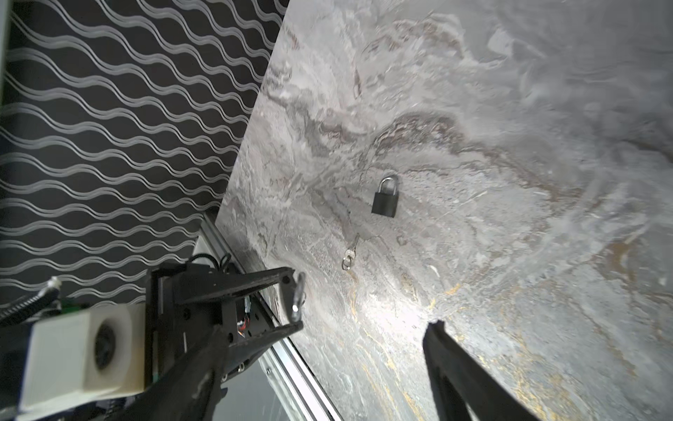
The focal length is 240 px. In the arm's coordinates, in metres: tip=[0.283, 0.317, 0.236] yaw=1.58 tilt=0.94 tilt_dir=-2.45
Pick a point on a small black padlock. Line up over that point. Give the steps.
Small black padlock: pixel (384, 206)
Spot straight below the gripper: (452, 286)
Offset right in the image ~ -0.070 m
Offset up in the image ~ 0.092 m
Image right, in the arm's axes = (cos(yaw), sin(yaw)) = (cos(1.58), sin(1.58)) = (-0.009, 1.000)
Image up, in the arm's axes = (-sin(yaw), cos(yaw)) = (-1.000, -0.009)
Move = offset right * image right + offset up * image up = -0.070 * (-0.009, 1.000) + 0.092 * (-1.000, -0.009) = (-0.091, -0.071) m
Goal = tip + move = (0.283, 0.317) + (-0.091, -0.071) = (0.192, 0.246) m
Distance to move = sqrt((-0.091)**2 + (-0.071)**2) = 0.115 m
Lined up before moving (within 0.02 m)? 0.115 >= 0.02, so no
